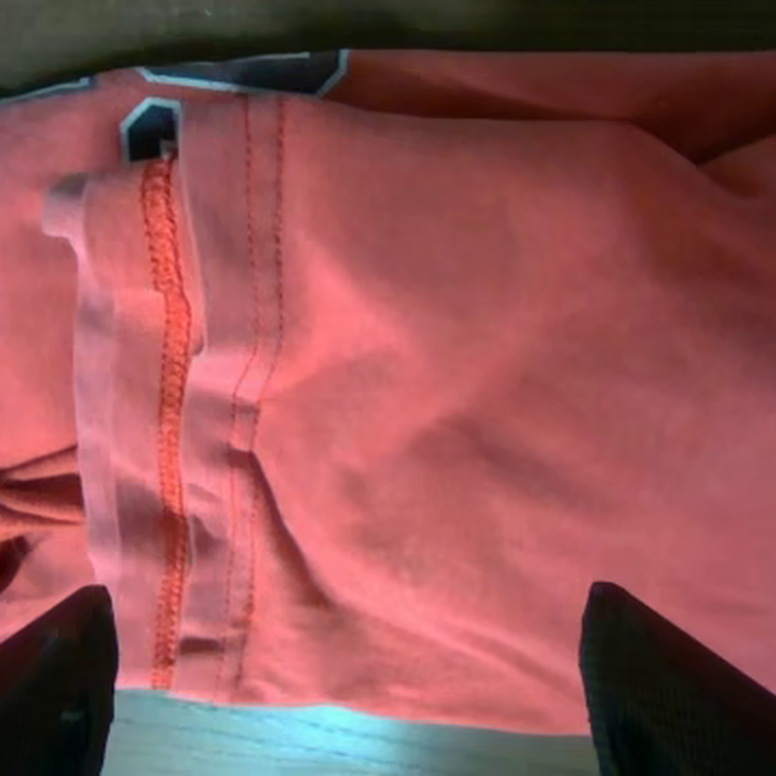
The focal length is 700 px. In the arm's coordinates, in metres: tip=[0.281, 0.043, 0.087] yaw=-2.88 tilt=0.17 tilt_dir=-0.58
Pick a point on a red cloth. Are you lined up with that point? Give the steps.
Red cloth: at (488, 341)
Spot straight below the gripper: (381, 442)
Gap right in the picture ≈ 0.023 m
Gap up in the picture ≈ 0.026 m
Picture right, in the arm's axes = (cos(yaw), sin(yaw)) = (cos(-2.88), sin(-2.88)) = (-0.966, -0.259)
Picture up, in the arm's axes = (-sin(yaw), cos(yaw)) = (0.259, -0.966)
Move = gap right × picture right + gap up × picture up = 0.023 × (-0.966, -0.259) + 0.026 × (0.259, -0.966) = (-0.015, -0.031) m
Target = tip + move = (0.281, 0.043) + (-0.015, -0.031) = (0.266, 0.012) m
Distance to move = √((-0.015)² + (-0.031)²) = 0.034 m
Lined up (within 0.02 m)? 0.034 ≥ 0.02, so no
